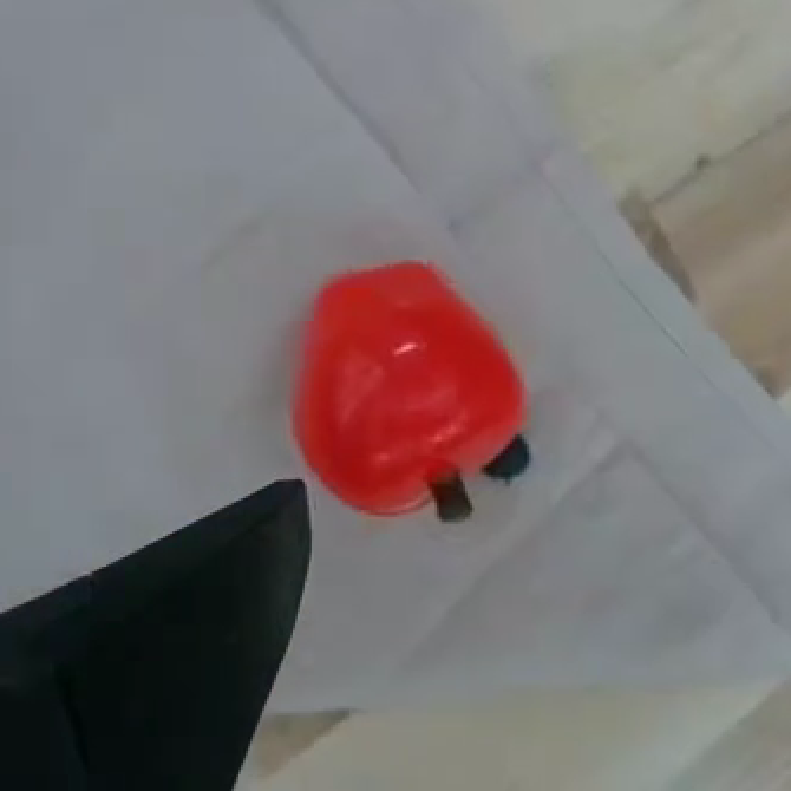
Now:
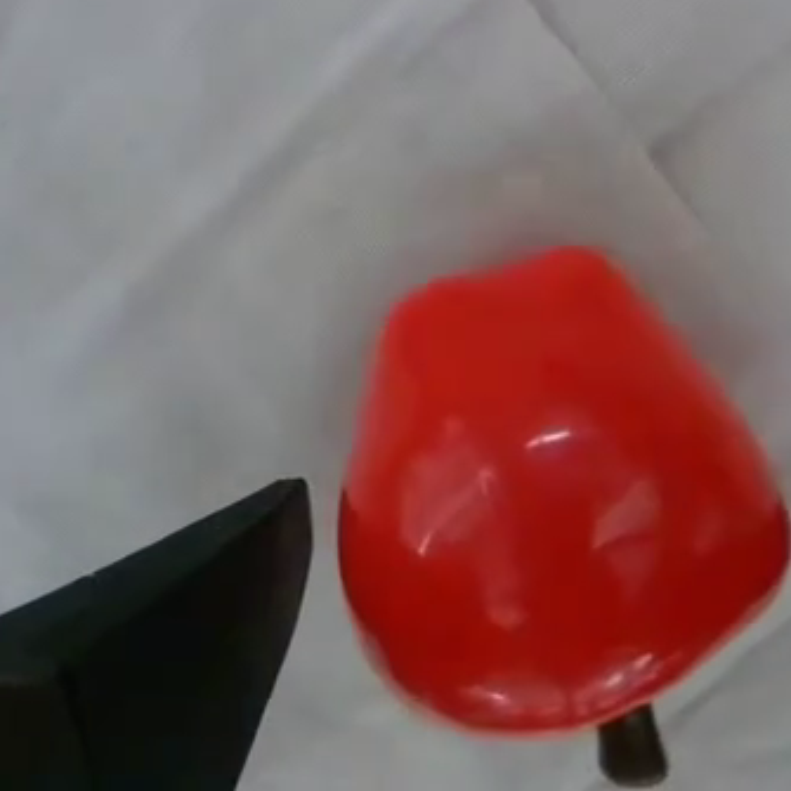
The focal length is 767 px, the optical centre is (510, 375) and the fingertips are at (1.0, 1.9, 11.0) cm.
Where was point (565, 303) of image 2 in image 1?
[409, 286]
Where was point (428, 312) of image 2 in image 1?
[341, 290]
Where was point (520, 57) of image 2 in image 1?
[377, 175]
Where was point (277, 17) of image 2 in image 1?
[249, 148]
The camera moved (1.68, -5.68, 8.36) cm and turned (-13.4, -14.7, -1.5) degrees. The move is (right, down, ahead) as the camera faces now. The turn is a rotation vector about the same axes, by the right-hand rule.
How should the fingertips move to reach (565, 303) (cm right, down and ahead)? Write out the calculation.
Match in image 1: (409, 286)
Lens distortion: small
Without the rotation = (409, 286) rotated by (13.4, 14.7, 1.5) degrees = (613, 94)
Disparity in y = 94 − 303 = -209 px
Pixels from centre = 94 − 375 = -281 px
Depth = (focal length × move down − pixels from centre × move ahead) ÷ disparity = (767 × (-5.68) − (-281) × 8.36) ÷ (-209) = (-4356.56 − (-2349.16)) ÷ (-209) = -2007.4 ÷ (-209) = 9.6 cm
Right of the camera = (x − centre x) × depth ÷ focal length = (565 − 510) × 9.6 ÷ 767 = 0.7 cm
Down from the camera = (y − centre y) × depth ÷ focal length = (303 − 375) × 9.6 ÷ 767 = -0.9 cm
Offset = (right, down, depth) − fingertips = (0.7, -0.9, 9.6) − (1.0, 1.9, 11.0) = (-0.3, -2.8, -1.4) cm
Between the fingers? no
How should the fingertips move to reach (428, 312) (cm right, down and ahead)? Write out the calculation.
Match in image 1: (341, 290)
Lens distortion: small
Without the rotation = (341, 290) rotated by (13.4, 14.7, 1.5) degrees = (542, 101)
Disparity in y = 101 − 312 = -211 px
Pixels from centre = 101 − 375 = -274 px
Depth = (focal length × move down − pixels from centre × move ahead) ÷ disparity = (767 × (-5.68) − (-274) × 8.36) ÷ (-211) = (-4356.56 − (-2290.64)) ÷ (-211) = -2065.92 ÷ (-211) = 9.8 cm
Right of the camera = (x − centre x) × depth ÷ focal length = (428 − 510) × 9.8 ÷ 767 = -1.0 cm
Down from the camera = (y − centre y) × depth ÷ focal length = (312 − 375) × 9.8 ÷ 767 = -0.8 cm
Offset = (right, down, depth) − fingertips = (-1.0, -0.8, 9.8) − (1.0, 1.9, 11.0) = (-2.0, -2.7, -1.2) cm
Between the fingers? no
